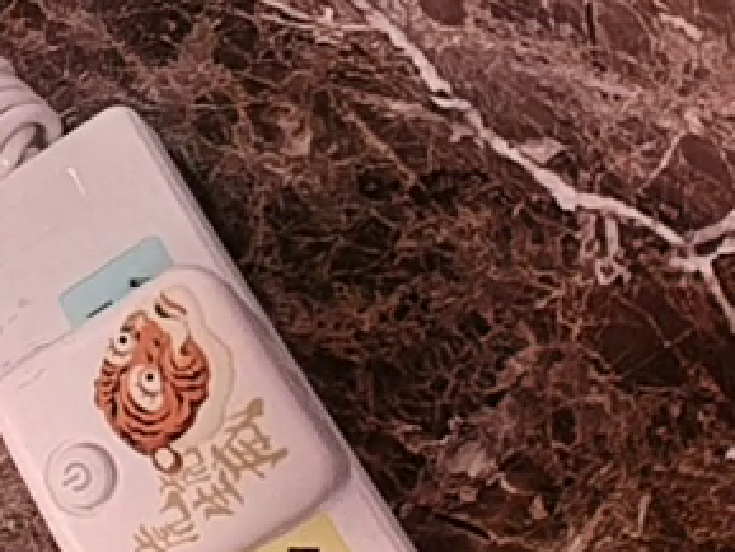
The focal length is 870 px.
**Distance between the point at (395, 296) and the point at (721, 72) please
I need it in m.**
around 0.131 meters

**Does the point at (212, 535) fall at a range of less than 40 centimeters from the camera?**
yes

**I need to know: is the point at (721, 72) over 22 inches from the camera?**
no

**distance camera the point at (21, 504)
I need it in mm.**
around 250 millimeters

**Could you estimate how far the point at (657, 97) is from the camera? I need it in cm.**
around 26.7 centimeters

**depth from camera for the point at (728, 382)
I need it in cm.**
around 24.5 centimeters

